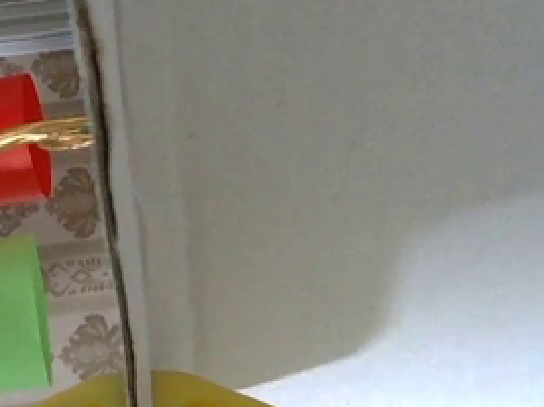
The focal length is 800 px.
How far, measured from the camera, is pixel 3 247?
0.414 meters

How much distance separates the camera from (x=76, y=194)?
0.758m

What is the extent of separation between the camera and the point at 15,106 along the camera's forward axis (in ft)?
1.489

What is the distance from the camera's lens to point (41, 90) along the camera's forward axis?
2.487 ft

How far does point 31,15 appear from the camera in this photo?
0.740 meters
